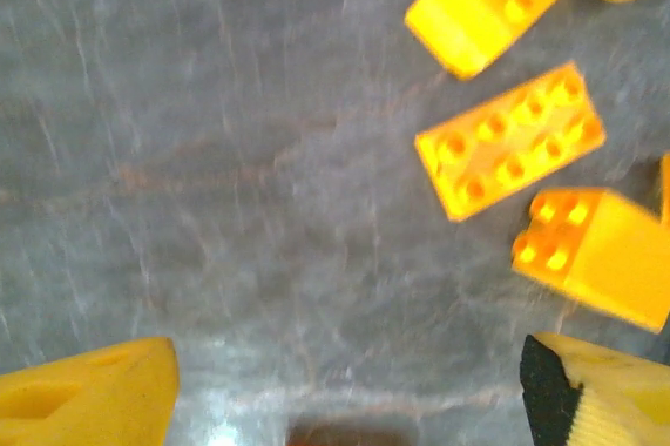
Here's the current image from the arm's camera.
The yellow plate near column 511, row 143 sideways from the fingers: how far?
Looks like 5.8 centimetres right.
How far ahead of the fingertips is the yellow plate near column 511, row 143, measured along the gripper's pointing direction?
Approx. 8.3 centimetres.
